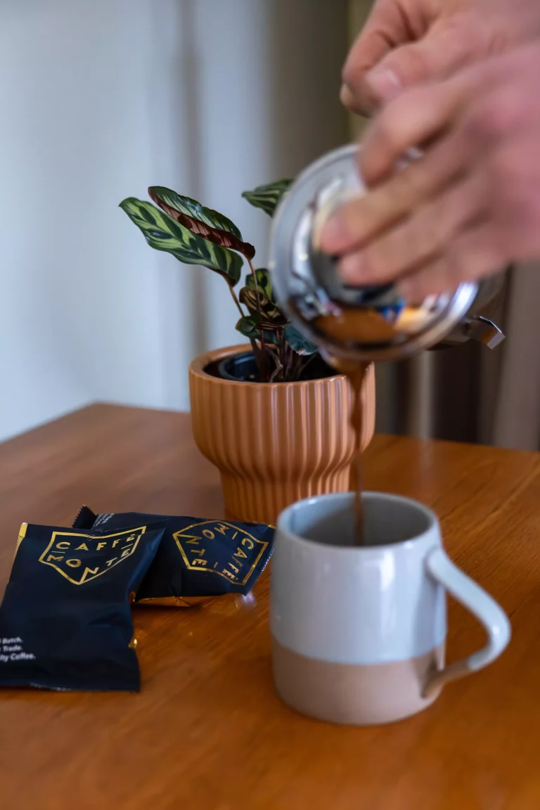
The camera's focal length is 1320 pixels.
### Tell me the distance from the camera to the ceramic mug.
About 61.2 cm.

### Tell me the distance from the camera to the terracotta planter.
About 81.5 cm.

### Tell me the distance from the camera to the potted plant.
About 83.8 cm.

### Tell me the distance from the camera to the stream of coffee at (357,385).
About 65.0 cm.

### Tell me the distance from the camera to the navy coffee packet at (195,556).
About 74.8 cm.

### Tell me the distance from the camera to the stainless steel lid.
About 58.1 cm.

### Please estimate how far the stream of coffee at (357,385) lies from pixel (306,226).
It comes to 9.8 cm.

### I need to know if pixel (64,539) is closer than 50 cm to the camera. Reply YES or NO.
NO

